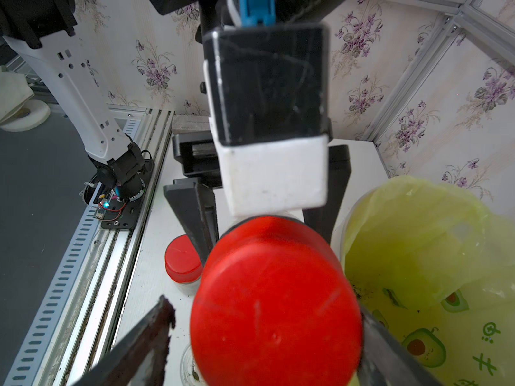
1. From the fingertips, how would one move along the gripper's axes to arrive at the cap at (276, 311)? (in inches) No need to be exact.
0 inches right / 1 inch up / 1 inch back
